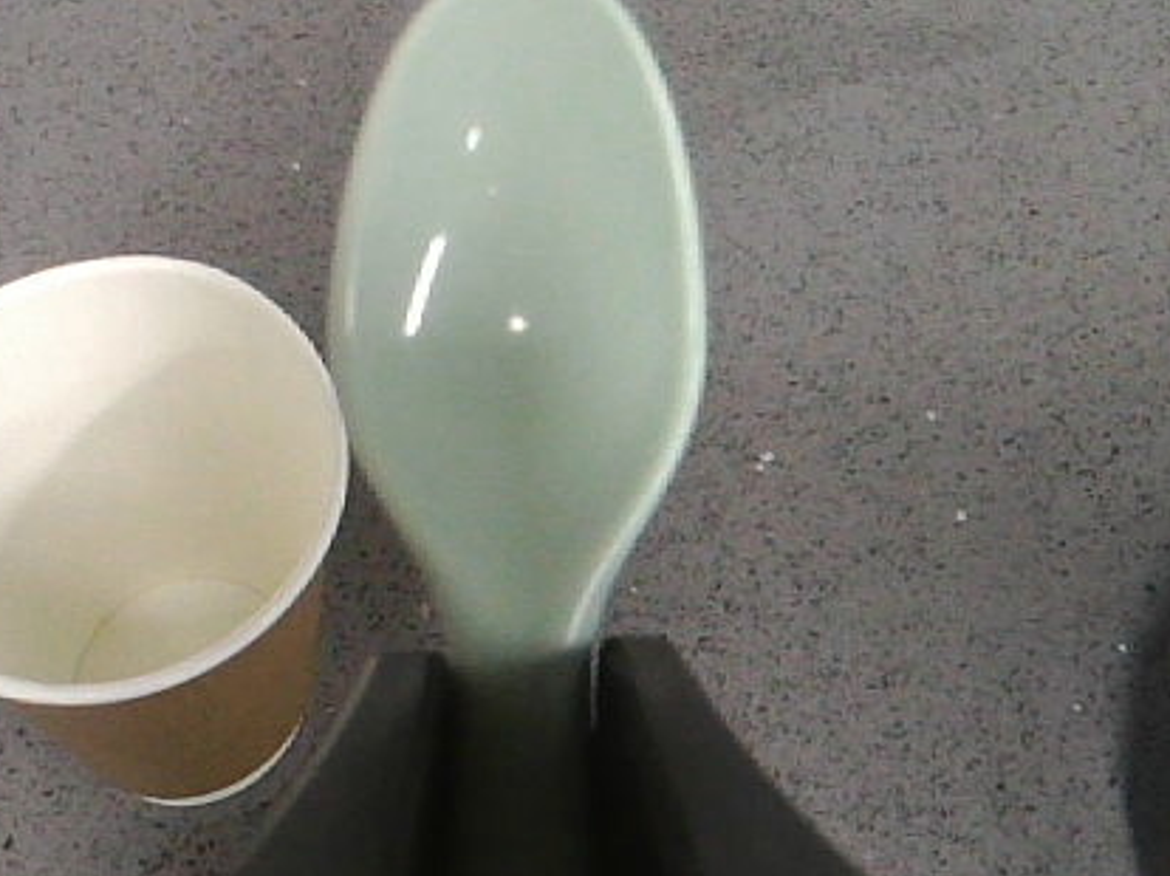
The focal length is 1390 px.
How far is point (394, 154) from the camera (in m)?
0.12
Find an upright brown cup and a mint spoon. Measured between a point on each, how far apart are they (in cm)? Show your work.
Upright brown cup: at (97, 481), depth ≈ 30.4 cm
Mint spoon: at (521, 312), depth ≈ 12.6 cm
Offset in the image plane ≈ 9.5 cm
Depth offset = 30.4 - 12.6 = 17.8 cm
Distance = √(offset in the image plane² + depth offset²) = √(9.5² + 17.8²) = 20.2 cm
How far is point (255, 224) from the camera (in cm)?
43.5
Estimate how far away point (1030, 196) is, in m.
0.46
